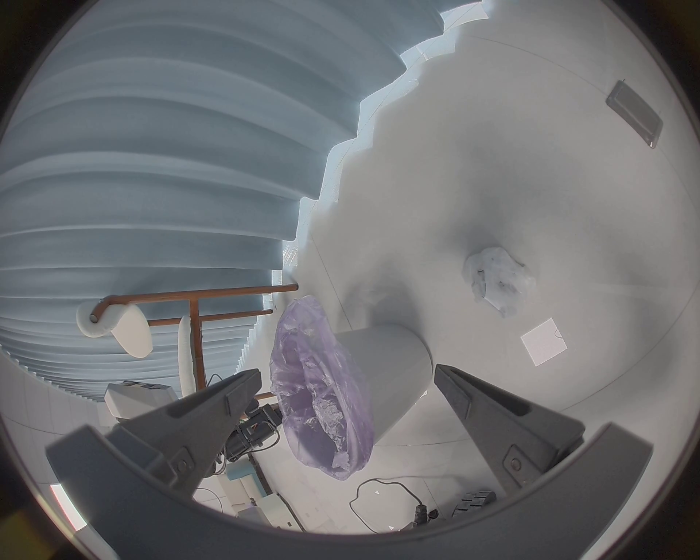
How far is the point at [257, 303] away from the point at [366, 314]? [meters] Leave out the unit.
0.747
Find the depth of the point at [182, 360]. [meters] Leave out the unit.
0.375
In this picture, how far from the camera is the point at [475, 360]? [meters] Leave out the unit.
0.277
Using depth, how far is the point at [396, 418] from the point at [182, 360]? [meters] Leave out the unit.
0.531
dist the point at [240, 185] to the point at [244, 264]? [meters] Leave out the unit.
0.309
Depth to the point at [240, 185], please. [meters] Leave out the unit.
0.489
